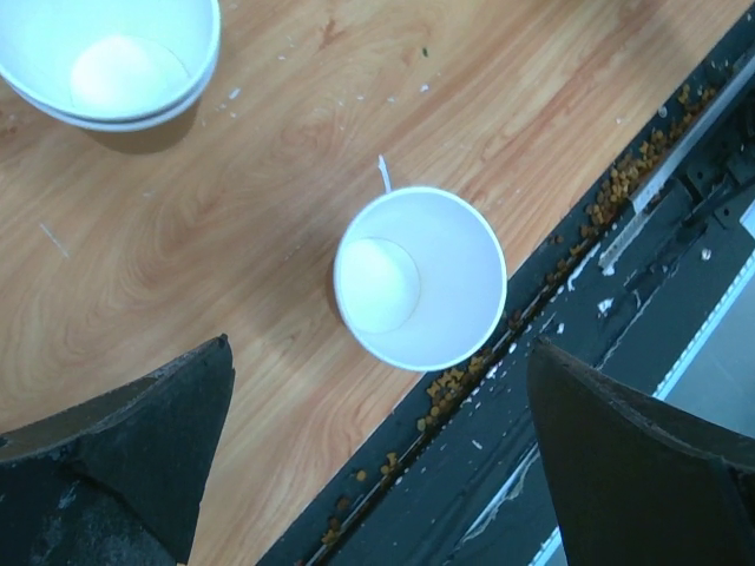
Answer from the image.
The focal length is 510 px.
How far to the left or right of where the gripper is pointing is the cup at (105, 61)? Left by 5.9 in.
